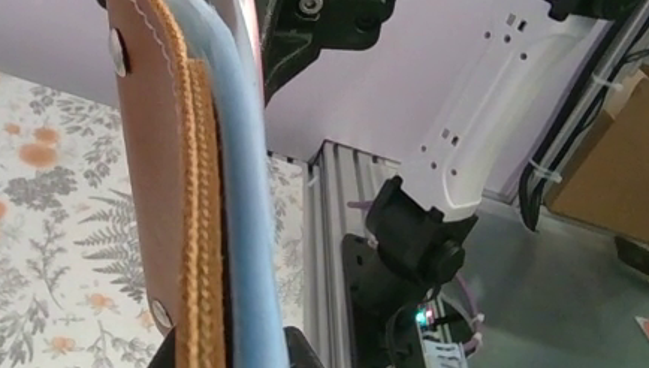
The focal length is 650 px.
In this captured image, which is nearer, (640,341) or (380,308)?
(380,308)

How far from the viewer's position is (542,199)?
971mm

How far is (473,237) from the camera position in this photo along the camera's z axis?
87.9cm

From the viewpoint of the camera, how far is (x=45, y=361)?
48.2cm

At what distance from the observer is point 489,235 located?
35.15 inches

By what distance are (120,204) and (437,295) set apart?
0.35 m

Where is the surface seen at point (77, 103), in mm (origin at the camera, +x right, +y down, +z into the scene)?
(-312, -100, 776)

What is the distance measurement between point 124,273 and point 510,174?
1.954 ft

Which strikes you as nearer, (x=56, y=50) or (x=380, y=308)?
(x=380, y=308)

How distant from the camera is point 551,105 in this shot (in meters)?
0.92

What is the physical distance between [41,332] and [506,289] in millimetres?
532

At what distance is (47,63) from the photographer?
0.84m

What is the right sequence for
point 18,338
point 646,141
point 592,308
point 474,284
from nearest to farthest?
point 18,338
point 474,284
point 592,308
point 646,141

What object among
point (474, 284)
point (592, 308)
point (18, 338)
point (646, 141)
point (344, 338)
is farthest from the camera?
point (646, 141)

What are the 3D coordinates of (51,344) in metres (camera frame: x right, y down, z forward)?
(-0.216, 0.128, 0.496)

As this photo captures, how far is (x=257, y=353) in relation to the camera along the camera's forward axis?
70mm

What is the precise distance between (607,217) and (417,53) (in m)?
0.38

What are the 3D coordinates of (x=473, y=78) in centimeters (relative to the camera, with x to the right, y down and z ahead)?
(11.8, -8.6, 54.1)

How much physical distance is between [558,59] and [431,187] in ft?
0.48

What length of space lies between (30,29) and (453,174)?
0.59 meters

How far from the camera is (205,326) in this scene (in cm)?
7.0

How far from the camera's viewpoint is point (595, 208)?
3.273 feet
